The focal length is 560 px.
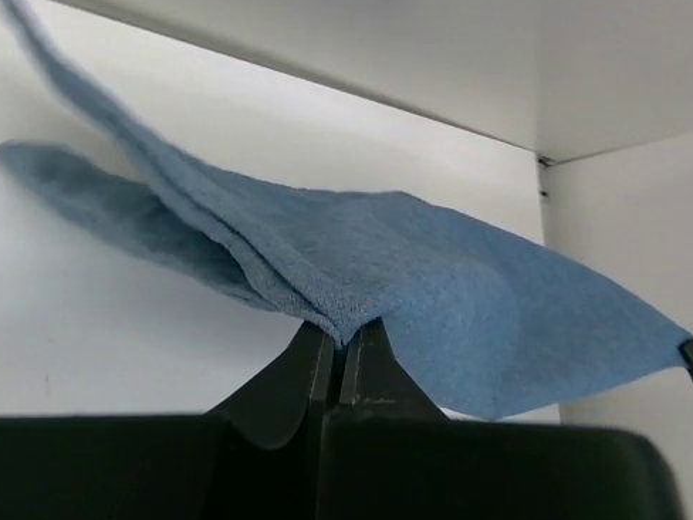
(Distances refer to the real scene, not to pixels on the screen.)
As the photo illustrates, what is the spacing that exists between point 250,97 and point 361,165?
156 millimetres

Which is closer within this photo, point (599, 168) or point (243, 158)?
point (243, 158)

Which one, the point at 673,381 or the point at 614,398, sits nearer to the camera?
the point at 673,381

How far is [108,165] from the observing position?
1.578 feet

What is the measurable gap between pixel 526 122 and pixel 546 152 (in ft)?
0.53

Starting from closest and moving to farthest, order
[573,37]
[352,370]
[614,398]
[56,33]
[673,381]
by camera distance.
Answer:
[352,370], [56,33], [573,37], [673,381], [614,398]

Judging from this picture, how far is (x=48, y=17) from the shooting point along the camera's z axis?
0.47 meters

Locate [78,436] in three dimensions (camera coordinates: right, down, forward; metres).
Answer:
(-0.016, 0.011, 0.034)

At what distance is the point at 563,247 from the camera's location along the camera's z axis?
96.8cm

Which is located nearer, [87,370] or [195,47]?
[87,370]

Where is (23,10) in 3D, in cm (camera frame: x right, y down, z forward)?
(-25.6, -19.8, 44.7)

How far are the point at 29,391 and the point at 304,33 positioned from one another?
15.44 inches

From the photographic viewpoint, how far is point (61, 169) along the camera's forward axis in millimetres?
448

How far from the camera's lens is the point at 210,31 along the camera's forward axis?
0.54 meters

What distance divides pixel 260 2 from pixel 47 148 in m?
0.22

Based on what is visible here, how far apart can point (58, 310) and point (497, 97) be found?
0.54m

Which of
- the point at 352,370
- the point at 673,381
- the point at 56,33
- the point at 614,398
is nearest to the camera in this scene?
the point at 352,370

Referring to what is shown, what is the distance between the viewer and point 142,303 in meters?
0.48

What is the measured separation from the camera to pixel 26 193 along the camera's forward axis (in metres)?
0.44

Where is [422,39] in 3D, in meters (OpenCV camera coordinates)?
(0.076, -0.220, 0.551)

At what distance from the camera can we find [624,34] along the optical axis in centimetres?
53.2

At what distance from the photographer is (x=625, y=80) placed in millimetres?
638

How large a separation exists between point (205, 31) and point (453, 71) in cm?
27.1
